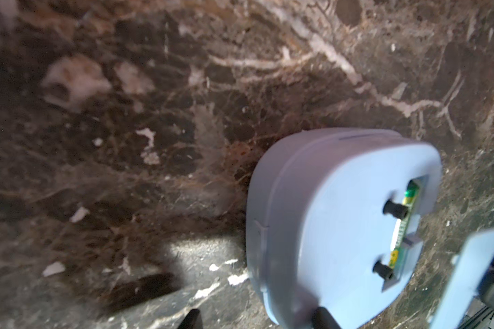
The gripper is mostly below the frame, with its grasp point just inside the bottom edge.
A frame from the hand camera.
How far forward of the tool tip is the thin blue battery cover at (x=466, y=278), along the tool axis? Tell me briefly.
Looks like 0.7 centimeters.
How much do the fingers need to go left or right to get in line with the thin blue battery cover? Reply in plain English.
8.7 centimeters right to line up with the thin blue battery cover.
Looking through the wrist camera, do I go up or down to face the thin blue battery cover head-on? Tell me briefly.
Up.
